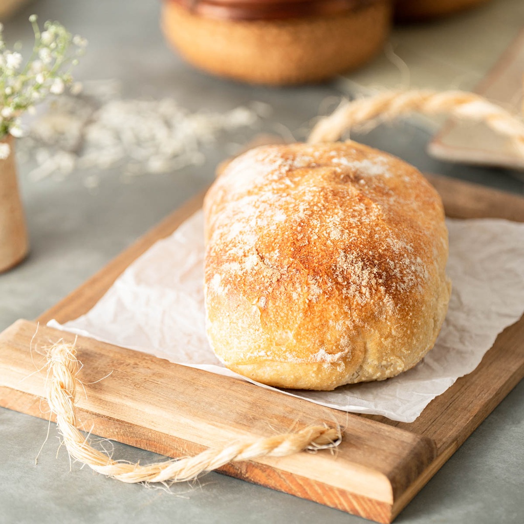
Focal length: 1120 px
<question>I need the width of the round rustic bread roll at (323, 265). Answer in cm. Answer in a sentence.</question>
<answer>Measured across, the round rustic bread roll at (323, 265) comes to 13.8 cm.</answer>
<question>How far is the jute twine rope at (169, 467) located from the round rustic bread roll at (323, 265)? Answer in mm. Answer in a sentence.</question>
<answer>In the real scene, the jute twine rope at (169, 467) and the round rustic bread roll at (323, 265) are separated by 137 mm, point to point.</answer>
